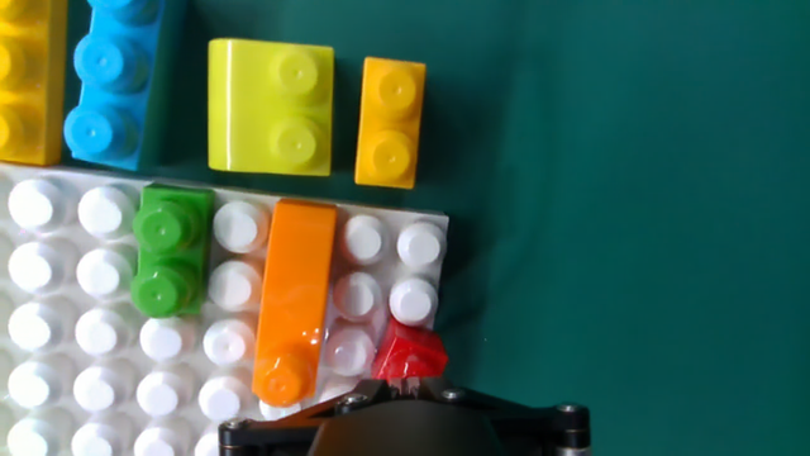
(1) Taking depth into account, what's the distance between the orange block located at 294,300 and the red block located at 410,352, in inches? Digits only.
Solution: 2.6
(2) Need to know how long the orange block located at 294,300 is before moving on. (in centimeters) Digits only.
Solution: 10.2
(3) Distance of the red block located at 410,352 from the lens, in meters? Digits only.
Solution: 0.299
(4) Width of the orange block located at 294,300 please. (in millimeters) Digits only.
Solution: 32
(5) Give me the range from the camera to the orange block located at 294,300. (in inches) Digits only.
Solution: 11.4
